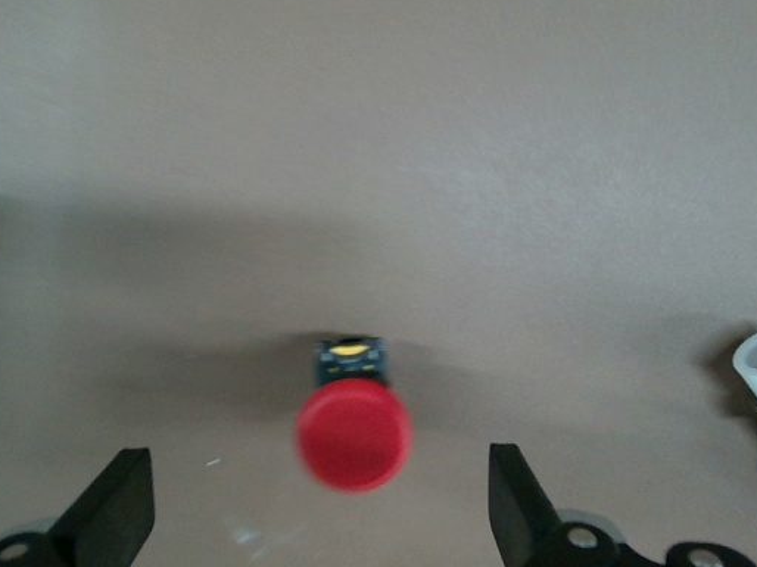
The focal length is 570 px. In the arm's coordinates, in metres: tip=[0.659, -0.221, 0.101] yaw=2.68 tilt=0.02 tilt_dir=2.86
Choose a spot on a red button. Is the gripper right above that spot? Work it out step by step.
Red button: at (352, 436)
Where the gripper would land: (327, 421)
Error right in the image ≈ 0.008 m
Error up in the image ≈ -0.006 m
Image right, in the arm's axes = (cos(yaw), sin(yaw)) = (cos(2.68), sin(2.68)) = (-0.895, 0.445)
Image up, in the arm's axes = (-sin(yaw), cos(yaw)) = (-0.445, -0.895)
Move = error right × image right + error up × image up = 0.008 × (-0.895, 0.445) + (-0.006) × (-0.445, -0.895) = (-0.004, 0.009) m
Goal = tip + move = (0.659, -0.221) + (-0.004, 0.009) = (0.655, -0.212) m
Length of the move = √((-0.004)² + 0.009²) = 0.010 m
Lined up (within 0.02 m)? 0.010 < 0.02, so yes
